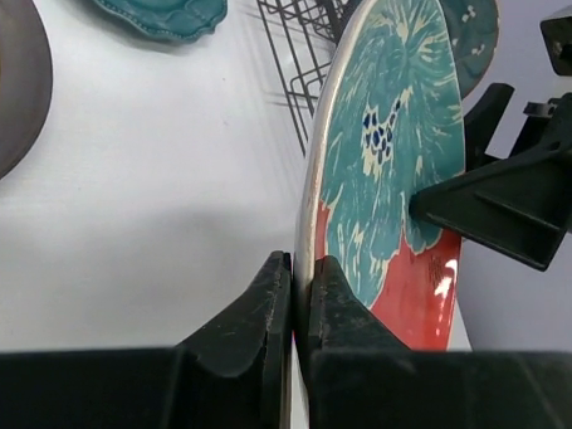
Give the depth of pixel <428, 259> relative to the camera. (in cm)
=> Approximately 24.8 centimetres.
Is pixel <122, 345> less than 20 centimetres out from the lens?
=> No
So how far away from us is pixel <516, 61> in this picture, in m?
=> Roughly 0.753 metres from the viewpoint.
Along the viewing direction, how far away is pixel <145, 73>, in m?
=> Maybe 0.414 metres.
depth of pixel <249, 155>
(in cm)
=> 48.4 centimetres.
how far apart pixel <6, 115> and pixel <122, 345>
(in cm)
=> Best guess: 15.8 centimetres.
